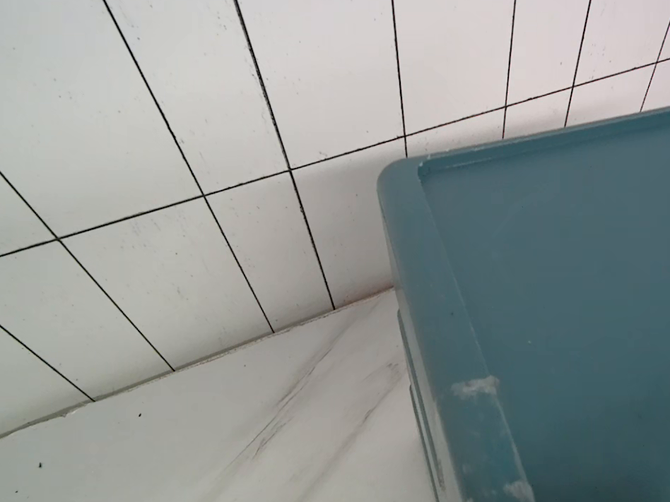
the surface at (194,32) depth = 25.4 centimetres
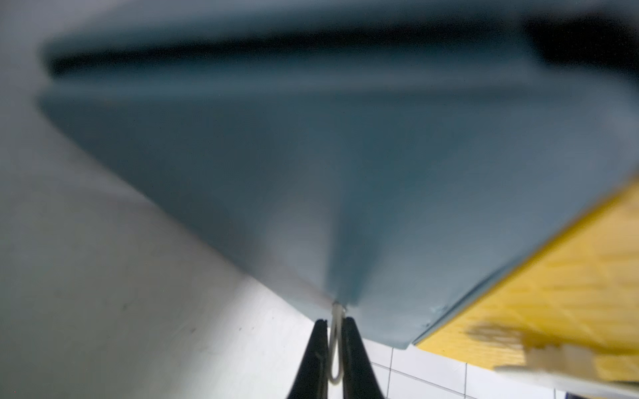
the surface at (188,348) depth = 6.7 centimetres
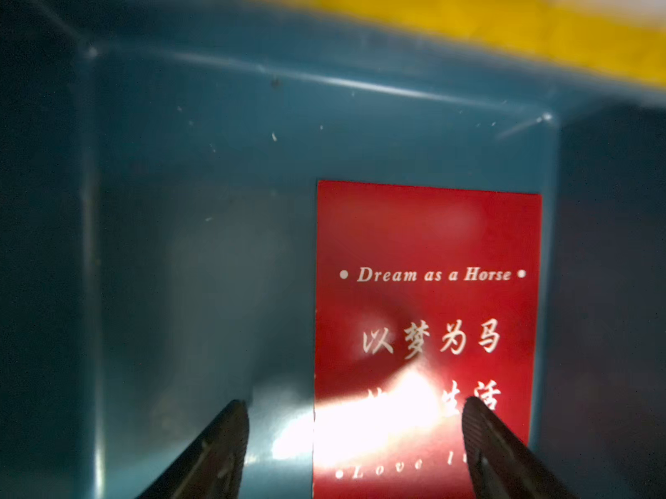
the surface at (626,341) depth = 9.1 centimetres
